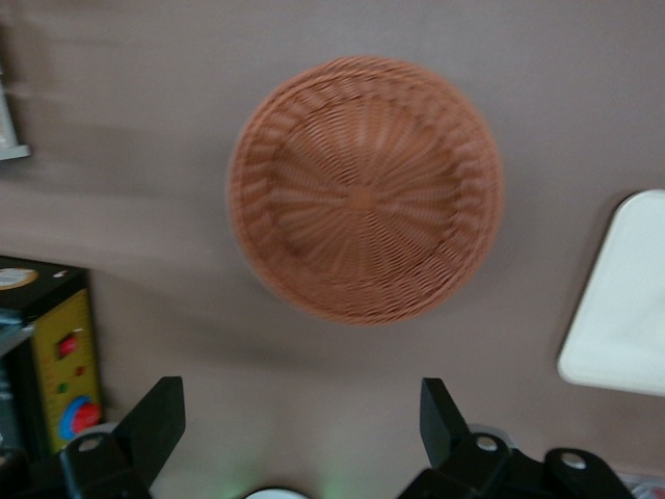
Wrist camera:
the point at 432,50-to-tray seen at 623,313 depth gap = 0.089 meters.
depth to the point at 288,237 = 0.501 meters.
true distance the point at 471,35 to the tray seen at 623,313 = 0.389 meters.
